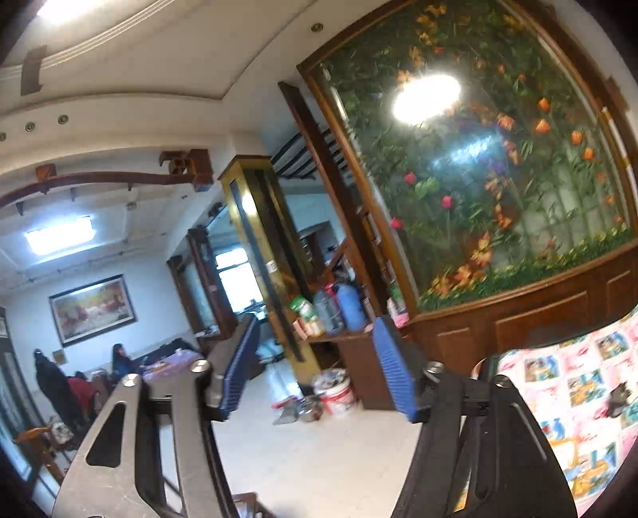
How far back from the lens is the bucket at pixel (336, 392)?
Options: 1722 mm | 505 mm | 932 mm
1722 mm
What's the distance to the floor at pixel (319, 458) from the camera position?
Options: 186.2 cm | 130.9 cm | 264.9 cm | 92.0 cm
130.9 cm
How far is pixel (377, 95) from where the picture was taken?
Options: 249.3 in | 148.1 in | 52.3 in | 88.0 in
52.3 in
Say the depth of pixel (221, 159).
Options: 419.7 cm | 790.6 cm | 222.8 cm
222.8 cm
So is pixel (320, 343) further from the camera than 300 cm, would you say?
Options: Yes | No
No
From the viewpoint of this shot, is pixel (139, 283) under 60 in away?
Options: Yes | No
No
